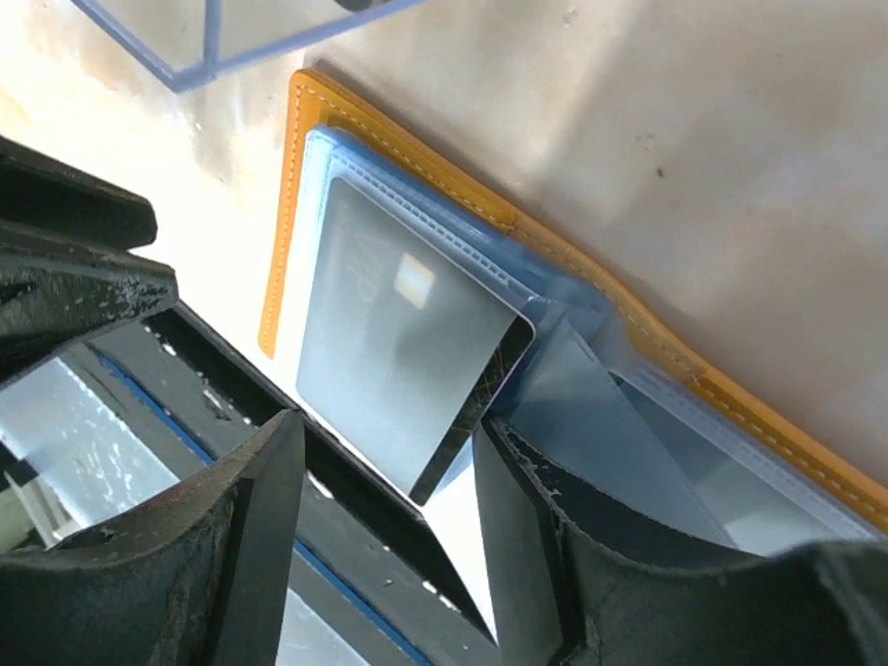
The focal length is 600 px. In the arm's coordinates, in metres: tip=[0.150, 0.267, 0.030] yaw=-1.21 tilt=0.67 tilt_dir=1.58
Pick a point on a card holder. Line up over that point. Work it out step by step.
Card holder: pixel (323, 104)
Spot straight below the gripper: (402, 406)
Gap right in the image ≈ -0.029 m
Gap up in the image ≈ 0.068 m
Image right, in the arm's axes = (cos(yaw), sin(yaw)) = (cos(-1.21), sin(-1.21)) = (0.353, -0.936)
Image up, in the arm's axes = (-sin(yaw), cos(yaw)) = (0.936, 0.353)
Move = gap right × image right + gap up × image up = -0.029 × (0.353, -0.936) + 0.068 × (0.936, 0.353) = (0.053, 0.051) m
Target = tip + move = (0.150, 0.267) + (0.053, 0.051) = (0.203, 0.318) m
Length of the move = √(0.053² + 0.051²) = 0.074 m
Lined up before moving (within 0.02 m)? 0.074 ≥ 0.02, so no
